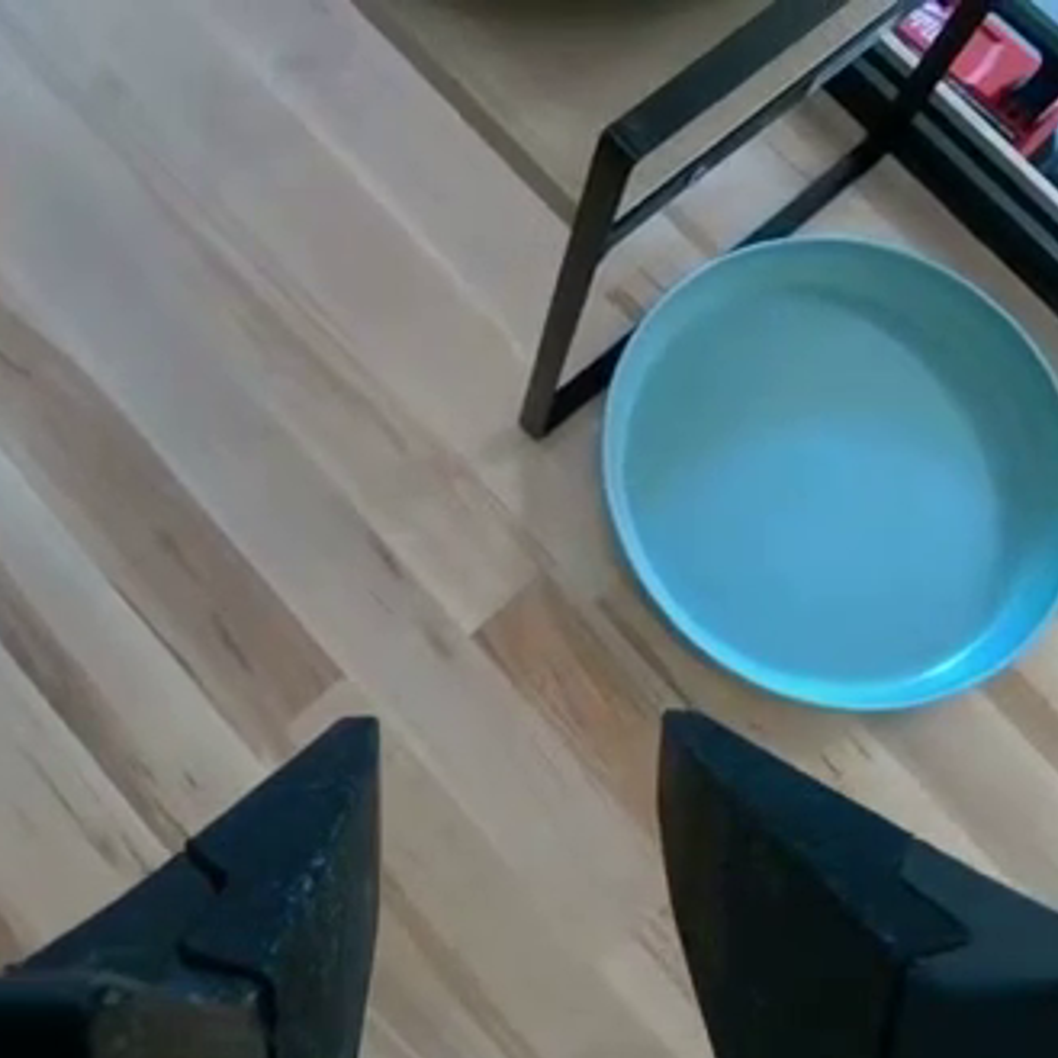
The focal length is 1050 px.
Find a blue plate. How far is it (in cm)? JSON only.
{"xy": [840, 448], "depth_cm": 41.3}
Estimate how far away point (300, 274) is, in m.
0.419
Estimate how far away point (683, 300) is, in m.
0.409
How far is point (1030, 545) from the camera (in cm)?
40.1
